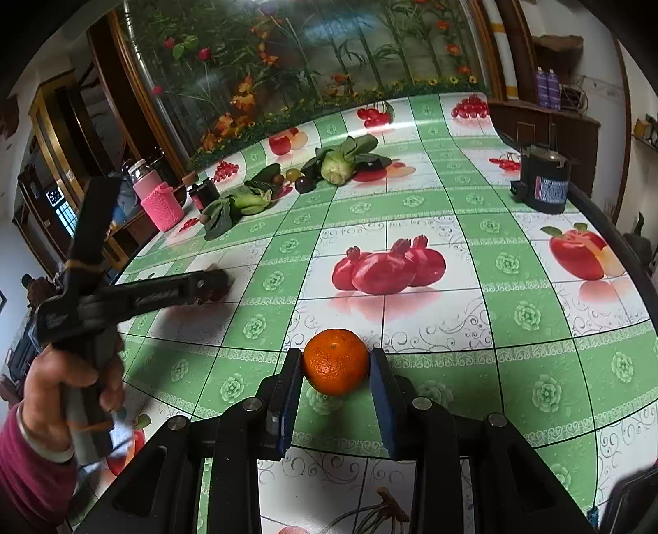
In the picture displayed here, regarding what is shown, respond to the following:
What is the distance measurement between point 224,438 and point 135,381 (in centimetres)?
21.8

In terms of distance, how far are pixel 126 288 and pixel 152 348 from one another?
135 millimetres

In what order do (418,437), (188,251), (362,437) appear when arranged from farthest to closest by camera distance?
(188,251) > (362,437) > (418,437)

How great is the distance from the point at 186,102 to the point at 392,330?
1615 millimetres

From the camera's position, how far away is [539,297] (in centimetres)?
12.9

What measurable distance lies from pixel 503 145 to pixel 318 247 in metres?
0.378

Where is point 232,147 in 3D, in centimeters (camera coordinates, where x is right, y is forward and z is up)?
(-53.5, 114.4, 78.9)

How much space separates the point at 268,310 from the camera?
201mm

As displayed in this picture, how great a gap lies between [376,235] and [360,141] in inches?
8.23

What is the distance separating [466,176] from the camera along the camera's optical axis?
0.259 meters

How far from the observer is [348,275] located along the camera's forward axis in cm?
20.1

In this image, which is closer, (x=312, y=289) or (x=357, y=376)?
(x=357, y=376)

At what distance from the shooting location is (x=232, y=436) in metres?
0.062

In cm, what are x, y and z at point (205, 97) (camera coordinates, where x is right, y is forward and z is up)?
(-68.5, 95.1, 106.2)

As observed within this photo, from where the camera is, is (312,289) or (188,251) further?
(188,251)

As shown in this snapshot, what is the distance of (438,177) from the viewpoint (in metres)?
0.274

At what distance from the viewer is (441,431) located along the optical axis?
6.3 cm

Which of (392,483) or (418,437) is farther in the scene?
(392,483)

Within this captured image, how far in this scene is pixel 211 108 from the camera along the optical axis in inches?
39.45

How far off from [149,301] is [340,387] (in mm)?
126

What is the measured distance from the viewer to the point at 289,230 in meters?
0.279

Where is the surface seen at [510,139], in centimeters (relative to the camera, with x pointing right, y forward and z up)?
(31.3, 29.9, 26.9)

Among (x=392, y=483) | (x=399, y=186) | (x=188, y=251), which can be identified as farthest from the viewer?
(x=188, y=251)
